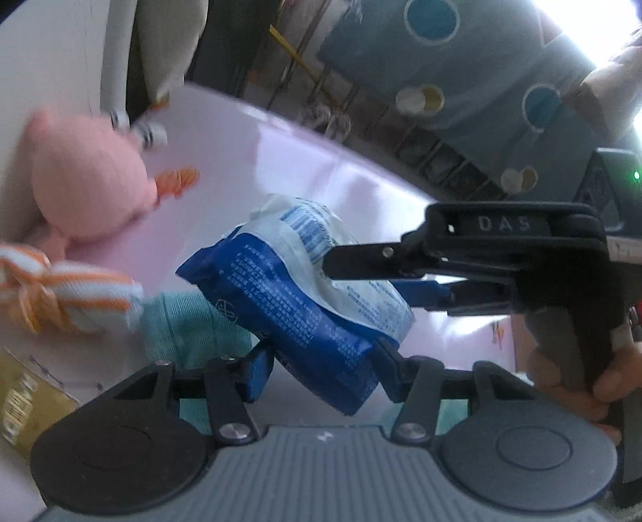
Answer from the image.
### What distance is the spot at pixel [396, 202] from the camera at?
roughly 14.1 inches

### Estimate depth: the spot at pixel [270, 149].
roughly 12.1 inches

### Report the point-to-point distance between the spot at pixel [386, 140] and the spot at pixel [549, 436].
roughly 54.7 inches

